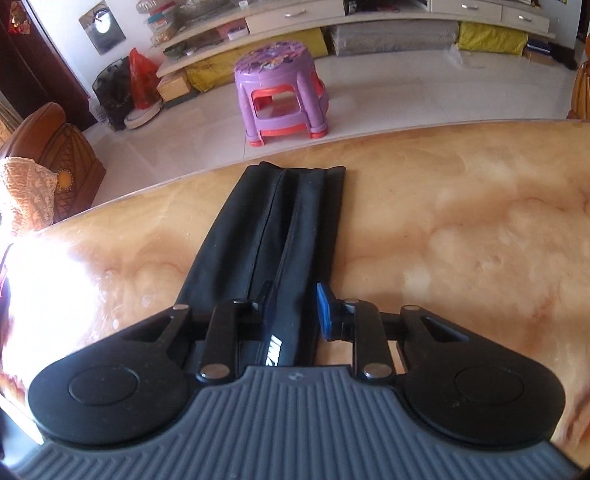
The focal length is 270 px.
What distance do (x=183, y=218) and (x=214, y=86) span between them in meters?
1.373

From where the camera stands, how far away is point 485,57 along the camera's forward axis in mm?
1049

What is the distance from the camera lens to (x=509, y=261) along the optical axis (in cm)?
15.0

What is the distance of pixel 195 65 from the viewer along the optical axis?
1.199 meters

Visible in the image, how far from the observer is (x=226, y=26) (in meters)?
1.074

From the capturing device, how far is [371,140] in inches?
9.07

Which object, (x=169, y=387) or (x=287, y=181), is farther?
(x=287, y=181)

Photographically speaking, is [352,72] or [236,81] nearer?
[236,81]

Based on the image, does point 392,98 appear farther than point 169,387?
Yes

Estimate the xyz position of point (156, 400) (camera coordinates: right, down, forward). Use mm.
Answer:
(-29, 36, 44)

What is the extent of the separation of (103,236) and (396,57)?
1.440 metres

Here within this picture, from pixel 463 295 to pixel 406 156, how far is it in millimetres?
122

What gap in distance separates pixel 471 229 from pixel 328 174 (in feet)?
0.388

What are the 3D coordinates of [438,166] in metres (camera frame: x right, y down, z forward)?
(0.116, -0.051, 0.201)

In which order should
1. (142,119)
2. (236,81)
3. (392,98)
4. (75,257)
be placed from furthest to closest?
(142,119) > (392,98) > (236,81) > (75,257)

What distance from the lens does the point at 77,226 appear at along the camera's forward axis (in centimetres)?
28.0

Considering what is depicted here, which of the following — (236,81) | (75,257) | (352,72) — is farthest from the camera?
(352,72)

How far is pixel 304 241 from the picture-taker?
0.188 meters

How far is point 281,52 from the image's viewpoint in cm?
77.4

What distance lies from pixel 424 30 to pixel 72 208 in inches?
76.77

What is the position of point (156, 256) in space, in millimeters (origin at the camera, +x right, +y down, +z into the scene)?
(-123, 24, 220)

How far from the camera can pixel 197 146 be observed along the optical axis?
109.5cm

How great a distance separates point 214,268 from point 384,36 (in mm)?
1439
